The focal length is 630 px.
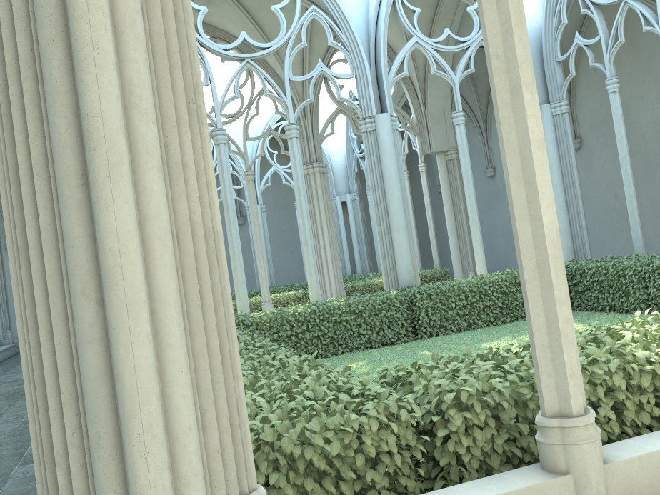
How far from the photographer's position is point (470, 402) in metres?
2.88

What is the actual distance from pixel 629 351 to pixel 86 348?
2.59 metres

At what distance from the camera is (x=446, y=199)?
1701 centimetres

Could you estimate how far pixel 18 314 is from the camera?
6.79 feet

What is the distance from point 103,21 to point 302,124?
14179 millimetres

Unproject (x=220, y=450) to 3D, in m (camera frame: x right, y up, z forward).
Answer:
(-0.37, -0.68, 2.13)

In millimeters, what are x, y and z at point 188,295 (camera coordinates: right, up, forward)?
(-474, -161, 2130)

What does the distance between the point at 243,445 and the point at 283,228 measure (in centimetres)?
2658

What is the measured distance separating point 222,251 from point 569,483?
1.65 meters

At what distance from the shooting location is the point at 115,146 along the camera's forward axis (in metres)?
1.91

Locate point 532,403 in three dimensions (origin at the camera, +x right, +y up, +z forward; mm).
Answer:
(943, -729, 2966)

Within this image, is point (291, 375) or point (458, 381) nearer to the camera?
point (458, 381)

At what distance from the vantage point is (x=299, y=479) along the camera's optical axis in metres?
2.68

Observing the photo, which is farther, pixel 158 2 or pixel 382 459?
pixel 382 459

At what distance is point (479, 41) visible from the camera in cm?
1232

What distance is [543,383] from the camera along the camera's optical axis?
2.62 m

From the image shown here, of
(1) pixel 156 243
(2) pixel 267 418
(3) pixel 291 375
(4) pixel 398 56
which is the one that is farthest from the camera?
(4) pixel 398 56

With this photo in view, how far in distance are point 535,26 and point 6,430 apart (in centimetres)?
1192

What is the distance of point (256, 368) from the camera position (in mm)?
4262

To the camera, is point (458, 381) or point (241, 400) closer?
point (241, 400)

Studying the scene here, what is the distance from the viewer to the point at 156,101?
2.11m

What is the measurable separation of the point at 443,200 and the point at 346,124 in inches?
326

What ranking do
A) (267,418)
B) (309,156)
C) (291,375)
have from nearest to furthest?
(267,418) → (291,375) → (309,156)
